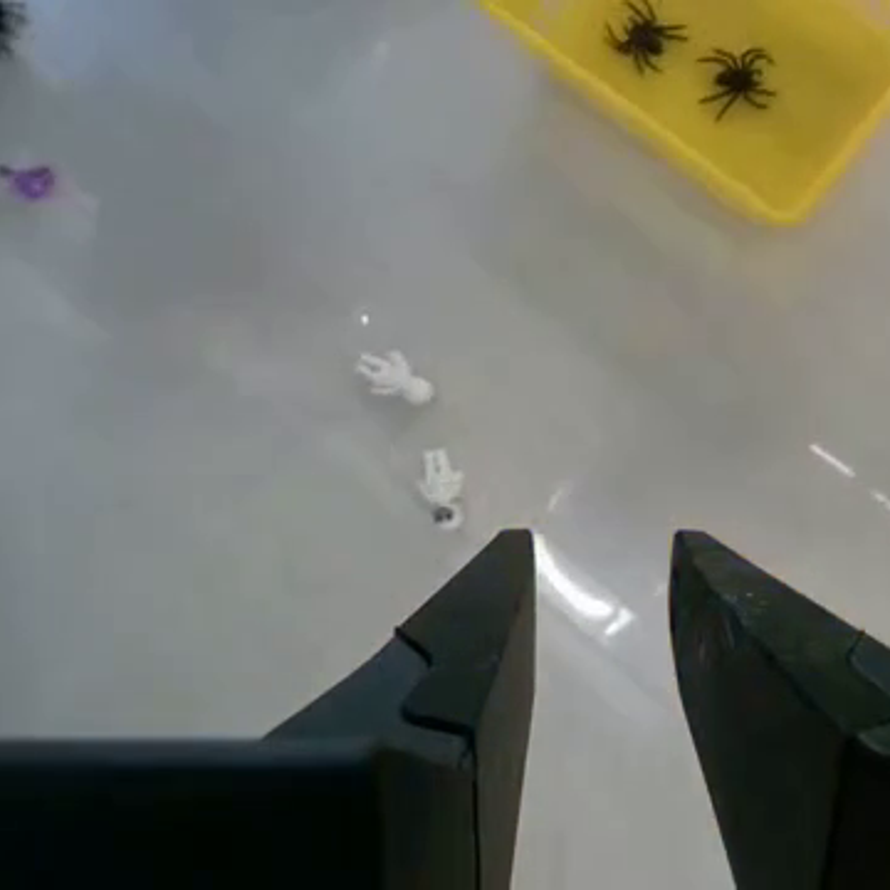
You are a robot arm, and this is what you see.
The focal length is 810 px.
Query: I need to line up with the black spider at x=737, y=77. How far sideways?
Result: Roughly 7.0cm to the right for the black spider at x=737, y=77.
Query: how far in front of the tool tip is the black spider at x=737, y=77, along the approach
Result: About 26.6cm along the axis.
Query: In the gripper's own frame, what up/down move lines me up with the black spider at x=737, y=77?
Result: For the arm to point straight at the black spider at x=737, y=77, its up/down shift in gripper coordinates is 8.1cm up.
